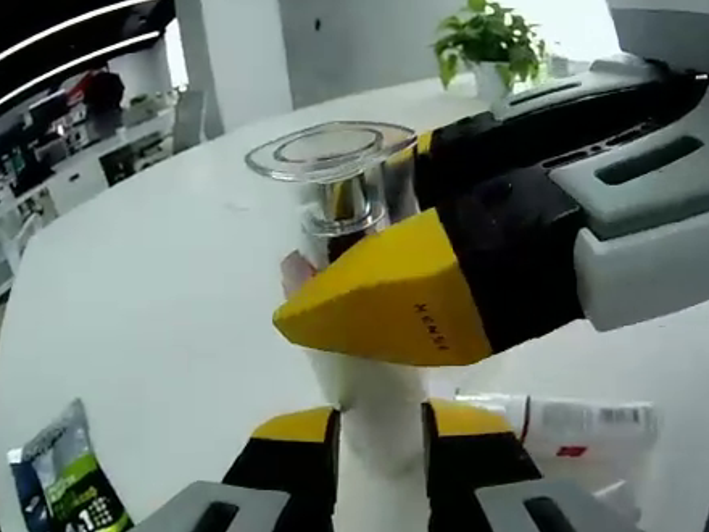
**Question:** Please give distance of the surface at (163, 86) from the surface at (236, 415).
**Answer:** Around 4865 mm.

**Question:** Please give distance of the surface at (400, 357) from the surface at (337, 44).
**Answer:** Around 3450 mm.

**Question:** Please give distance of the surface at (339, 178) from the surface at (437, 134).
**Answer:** Around 49 mm.

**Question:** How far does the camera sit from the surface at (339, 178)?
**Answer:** Around 80 mm.

